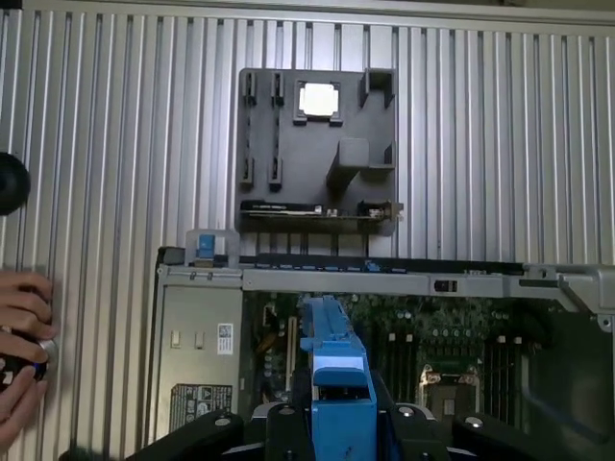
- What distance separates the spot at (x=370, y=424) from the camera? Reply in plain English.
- That's 116 mm.
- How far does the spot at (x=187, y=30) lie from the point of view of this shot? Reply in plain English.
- Looks like 505 mm.
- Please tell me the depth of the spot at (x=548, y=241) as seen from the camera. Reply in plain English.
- It's 498 mm away.
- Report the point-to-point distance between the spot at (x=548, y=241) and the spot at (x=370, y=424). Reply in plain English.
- It's about 489 mm.
